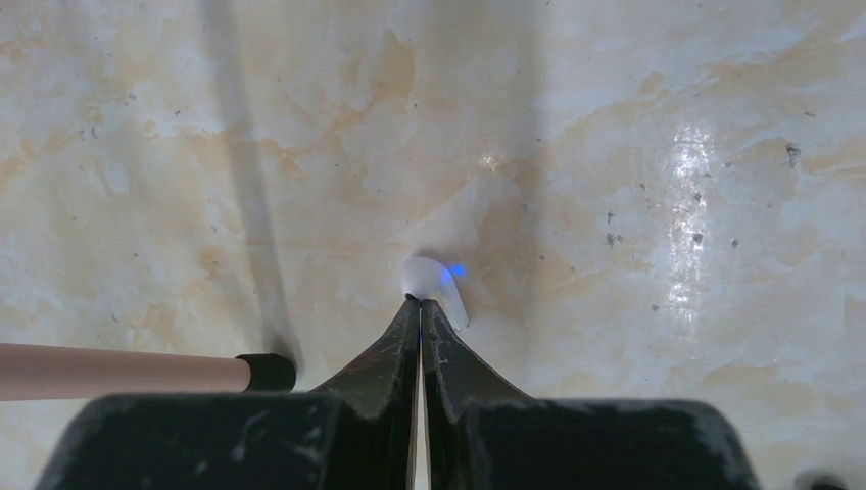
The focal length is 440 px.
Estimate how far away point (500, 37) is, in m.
0.133
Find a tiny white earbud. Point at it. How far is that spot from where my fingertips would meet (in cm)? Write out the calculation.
Where the fingertips would meet: at (421, 309), depth ≈ 14.9 cm
Tiny white earbud: at (431, 279), depth ≈ 16.1 cm
Forward = object depth − fingertip depth = 16.1 − 14.9 = 1.2 cm
Right of the fingertips ≈ 0.3 cm
Down from the fingertips ≈ -0.9 cm
Distance = √(forward² + right² + down²) = √(1.2² + 0.3² + (-0.9)²) = 1.5 cm
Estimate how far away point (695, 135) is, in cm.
12.5
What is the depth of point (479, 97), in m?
0.139
